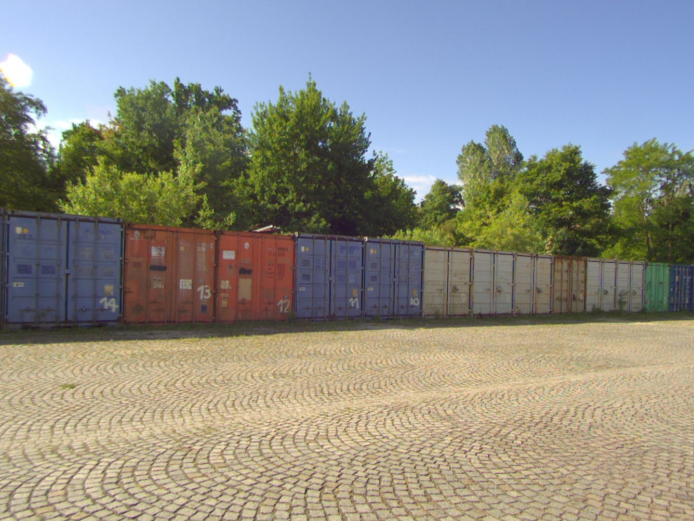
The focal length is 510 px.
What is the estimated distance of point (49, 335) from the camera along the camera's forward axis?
33.1 feet

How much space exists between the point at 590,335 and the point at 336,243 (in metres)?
7.64

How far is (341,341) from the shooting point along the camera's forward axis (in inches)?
433

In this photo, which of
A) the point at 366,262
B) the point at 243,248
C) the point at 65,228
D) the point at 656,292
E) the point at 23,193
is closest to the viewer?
the point at 65,228

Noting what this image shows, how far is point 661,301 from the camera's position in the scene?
2768 cm

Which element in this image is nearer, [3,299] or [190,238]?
[3,299]

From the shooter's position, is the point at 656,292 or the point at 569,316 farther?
the point at 656,292

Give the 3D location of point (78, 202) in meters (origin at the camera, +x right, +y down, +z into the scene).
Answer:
(-9.18, -1.92, 17.11)

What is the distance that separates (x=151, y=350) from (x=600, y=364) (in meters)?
8.26

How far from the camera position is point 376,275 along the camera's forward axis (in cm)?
1713

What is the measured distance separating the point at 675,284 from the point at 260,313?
2439cm

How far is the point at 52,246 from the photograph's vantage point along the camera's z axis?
11.7 metres

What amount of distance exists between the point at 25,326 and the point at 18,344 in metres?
2.64

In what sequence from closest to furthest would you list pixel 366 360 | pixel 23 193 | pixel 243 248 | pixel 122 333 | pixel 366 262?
pixel 366 360
pixel 122 333
pixel 243 248
pixel 366 262
pixel 23 193

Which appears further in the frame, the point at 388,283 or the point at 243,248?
the point at 388,283

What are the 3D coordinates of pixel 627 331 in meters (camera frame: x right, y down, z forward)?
(8.28, 2.04, 15.55)

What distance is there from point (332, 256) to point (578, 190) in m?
39.8

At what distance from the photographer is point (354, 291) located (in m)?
16.6

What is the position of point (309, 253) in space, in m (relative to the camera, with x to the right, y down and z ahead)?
(-1.15, -0.21, 15.73)

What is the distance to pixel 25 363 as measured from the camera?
7398mm

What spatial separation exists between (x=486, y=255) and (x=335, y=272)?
705cm

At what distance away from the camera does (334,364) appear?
8.40 metres

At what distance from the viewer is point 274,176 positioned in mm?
36948
